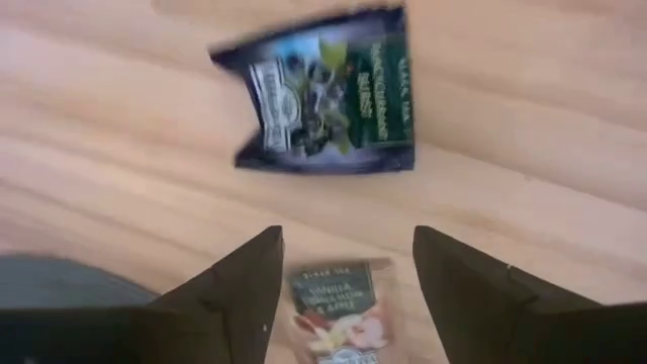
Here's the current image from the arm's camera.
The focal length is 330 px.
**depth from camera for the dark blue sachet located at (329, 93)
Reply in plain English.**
I'd estimate 12.5 cm.

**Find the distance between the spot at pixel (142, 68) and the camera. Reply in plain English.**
Around 14.9 cm.

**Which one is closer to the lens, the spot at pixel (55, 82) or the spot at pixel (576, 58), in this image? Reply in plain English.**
The spot at pixel (576, 58), by the look of it.

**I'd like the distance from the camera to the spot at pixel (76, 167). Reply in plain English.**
About 17.5 cm.

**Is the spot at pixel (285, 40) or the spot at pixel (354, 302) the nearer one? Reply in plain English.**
The spot at pixel (285, 40) is nearer.

